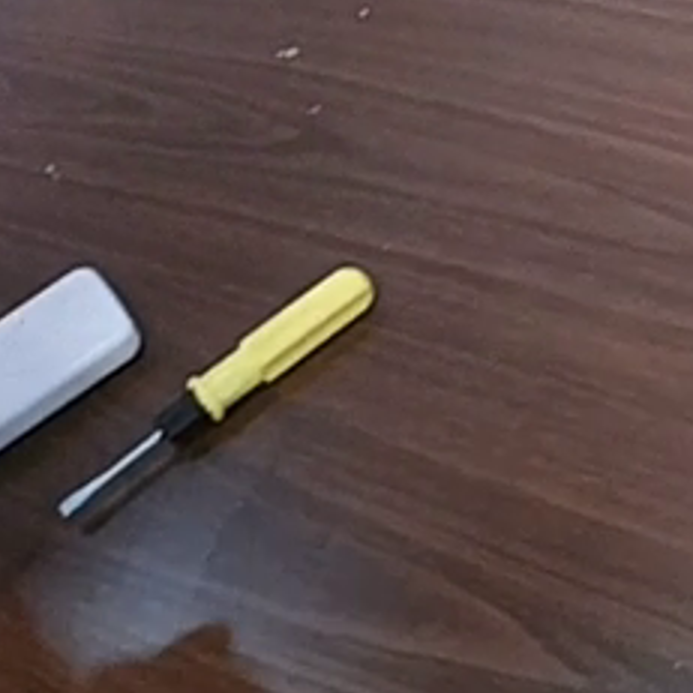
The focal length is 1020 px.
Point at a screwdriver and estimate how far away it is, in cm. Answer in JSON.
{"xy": [337, 301], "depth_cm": 39.3}
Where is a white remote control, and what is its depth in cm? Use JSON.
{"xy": [70, 334], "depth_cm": 40.0}
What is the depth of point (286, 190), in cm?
45.9
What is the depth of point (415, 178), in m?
0.45
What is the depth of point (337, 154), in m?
0.47
